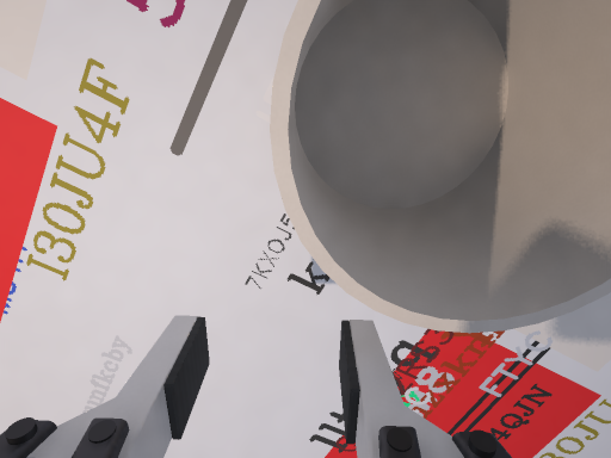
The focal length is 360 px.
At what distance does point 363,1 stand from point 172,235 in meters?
0.110

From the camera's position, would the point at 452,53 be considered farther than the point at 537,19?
Yes

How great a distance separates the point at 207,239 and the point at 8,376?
12.5 centimetres

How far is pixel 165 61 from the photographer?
0.409 ft

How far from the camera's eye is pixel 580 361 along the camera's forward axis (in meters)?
0.176

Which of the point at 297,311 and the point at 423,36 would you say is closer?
the point at 423,36

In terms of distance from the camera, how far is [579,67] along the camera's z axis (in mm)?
92

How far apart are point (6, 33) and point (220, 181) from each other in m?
0.084

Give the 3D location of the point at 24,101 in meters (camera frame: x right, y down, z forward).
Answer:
(-0.100, -0.045, 0.129)

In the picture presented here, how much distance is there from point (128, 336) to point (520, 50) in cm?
19.0

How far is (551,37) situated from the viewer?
3.81 inches

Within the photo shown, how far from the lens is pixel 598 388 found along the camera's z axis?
7.17 inches

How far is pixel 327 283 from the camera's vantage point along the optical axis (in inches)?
6.21

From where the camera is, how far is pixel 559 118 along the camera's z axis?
0.102m

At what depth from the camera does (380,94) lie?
0.412ft

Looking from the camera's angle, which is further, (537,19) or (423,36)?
(423,36)

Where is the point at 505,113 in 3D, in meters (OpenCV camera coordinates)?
(0.071, -0.041, 0.128)
